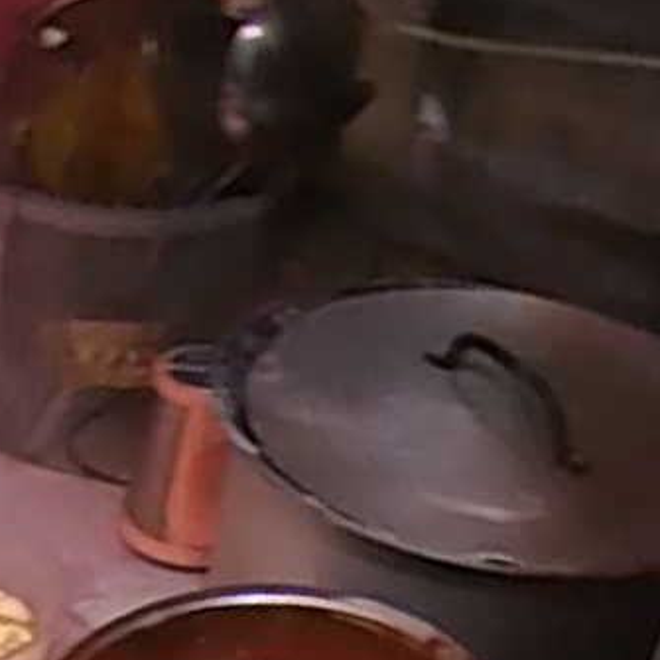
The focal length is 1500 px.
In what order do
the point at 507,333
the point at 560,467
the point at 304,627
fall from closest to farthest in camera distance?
the point at 304,627 → the point at 560,467 → the point at 507,333

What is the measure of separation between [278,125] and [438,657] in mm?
451

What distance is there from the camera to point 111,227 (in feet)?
3.75

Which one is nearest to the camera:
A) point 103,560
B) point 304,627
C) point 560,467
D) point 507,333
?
point 304,627

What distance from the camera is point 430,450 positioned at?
95.7 cm

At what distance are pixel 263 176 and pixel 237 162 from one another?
0.101 feet

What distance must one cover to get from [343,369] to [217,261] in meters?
0.20

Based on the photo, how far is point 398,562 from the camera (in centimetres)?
85.4

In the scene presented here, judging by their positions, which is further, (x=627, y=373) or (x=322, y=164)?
(x=322, y=164)

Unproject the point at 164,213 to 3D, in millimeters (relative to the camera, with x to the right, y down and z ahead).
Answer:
(-126, -89, 1145)

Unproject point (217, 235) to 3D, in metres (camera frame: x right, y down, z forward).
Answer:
(-0.087, -0.073, 1.160)

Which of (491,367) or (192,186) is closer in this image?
(491,367)

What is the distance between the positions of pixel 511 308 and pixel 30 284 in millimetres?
381

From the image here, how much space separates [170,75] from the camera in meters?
1.10

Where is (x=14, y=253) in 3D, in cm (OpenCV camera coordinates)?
(-25.1, -6.2, 118.4)

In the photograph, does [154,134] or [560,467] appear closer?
[560,467]

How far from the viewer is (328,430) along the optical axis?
0.97 meters

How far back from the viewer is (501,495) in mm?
897

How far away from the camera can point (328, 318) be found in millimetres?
1042

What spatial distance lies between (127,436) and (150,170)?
229mm

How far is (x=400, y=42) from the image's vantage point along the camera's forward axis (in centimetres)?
114.8

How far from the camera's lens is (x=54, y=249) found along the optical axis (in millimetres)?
1153

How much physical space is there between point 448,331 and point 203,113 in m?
0.25
